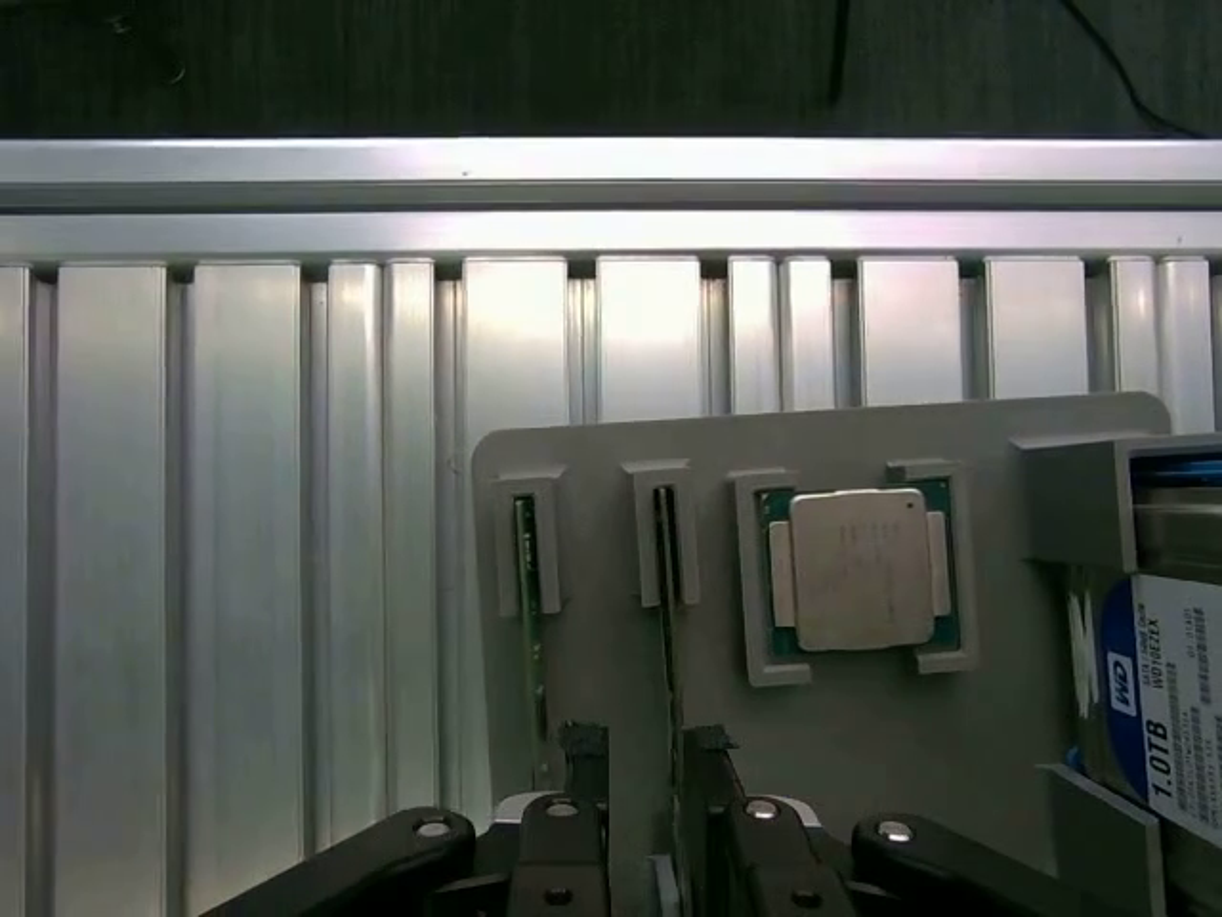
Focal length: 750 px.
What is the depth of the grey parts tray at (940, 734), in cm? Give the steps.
True span ≈ 17.0 cm
Edge pixels: (485, 663), (1066, 630)
Span in the image = sqrt((1066 - 485)^2 + (663 - 630)^2) = 582 px
Distance = focal length * true span / span in the image = 750 * 17.0 / 582 = 21.9 cm
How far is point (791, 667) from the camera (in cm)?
20.4
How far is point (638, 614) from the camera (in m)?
0.21
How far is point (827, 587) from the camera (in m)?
0.20
